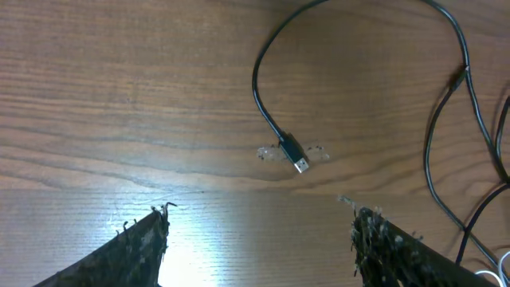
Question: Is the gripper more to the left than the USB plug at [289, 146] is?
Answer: Yes.

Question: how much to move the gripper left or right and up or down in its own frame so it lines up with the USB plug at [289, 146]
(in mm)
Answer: 39 to the right, 49 down

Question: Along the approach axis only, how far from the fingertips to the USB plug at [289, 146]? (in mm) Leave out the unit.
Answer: 180

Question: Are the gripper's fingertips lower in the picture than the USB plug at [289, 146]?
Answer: Yes.

